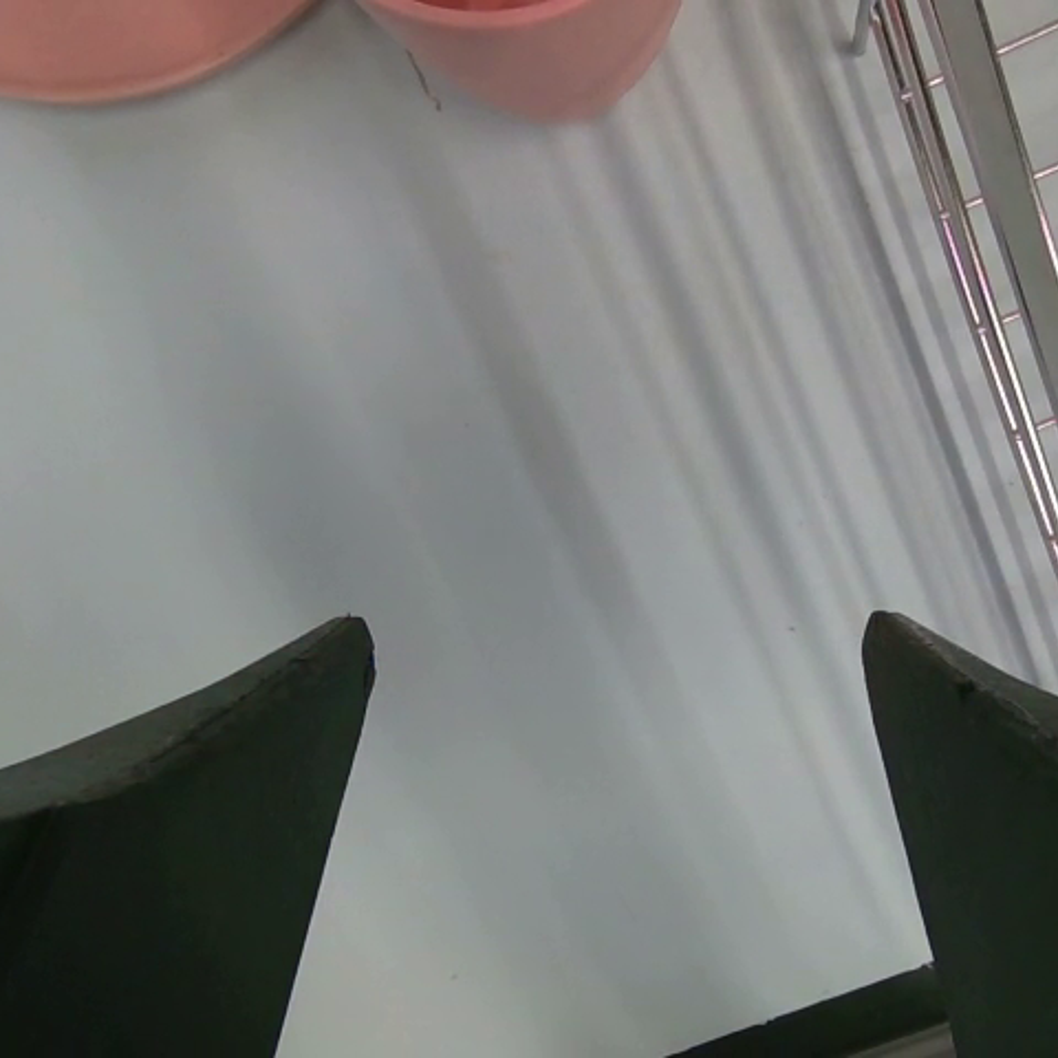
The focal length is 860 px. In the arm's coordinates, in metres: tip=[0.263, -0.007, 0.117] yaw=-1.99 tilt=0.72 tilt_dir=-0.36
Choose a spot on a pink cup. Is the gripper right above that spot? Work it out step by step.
Pink cup: at (545, 60)
Spot straight below the gripper: (639, 537)
Offset right in the picture ≈ -0.013 m
Offset up in the picture ≈ 0.104 m
Picture right, in the arm's axes = (cos(yaw), sin(yaw)) = (cos(-1.99), sin(-1.99)) = (-0.407, -0.913)
Picture up, in the arm's axes = (-sin(yaw), cos(yaw)) = (0.913, -0.407)
Move = offset right × picture right + offset up × picture up = -0.013 × (-0.407, -0.913) + 0.104 × (0.913, -0.407) = (0.100, -0.030) m
Goal = tip + move = (0.263, -0.007) + (0.100, -0.030) = (0.363, -0.037) m
Length of the move = √(0.100² + (-0.030)²) = 0.104 m
Lined up (within 0.02 m)? 0.104 ≥ 0.02, so no
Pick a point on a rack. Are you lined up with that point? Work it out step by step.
Rack: at (1041, 303)
Spot straight below the gripper: (639, 537)
Offset right in the picture ≈ 0.070 m
Offset up in the picture ≈ 0.055 m
Picture right, in the arm's axes = (cos(yaw), sin(yaw)) = (cos(-1.99), sin(-1.99)) = (-0.407, -0.913)
Picture up, in the arm's axes = (-sin(yaw), cos(yaw)) = (0.913, -0.407)
Move = offset right × picture right + offset up × picture up = 0.070 × (-0.407, -0.913) + 0.055 × (0.913, -0.407) = (0.022, -0.086) m
Goal = tip + move = (0.263, -0.007) + (0.022, -0.086) = (0.285, -0.093) m
Length of the move = √(0.022² + (-0.086)²) = 0.089 m
Lined up (within 0.02 m)? 0.089 ≥ 0.02, so no
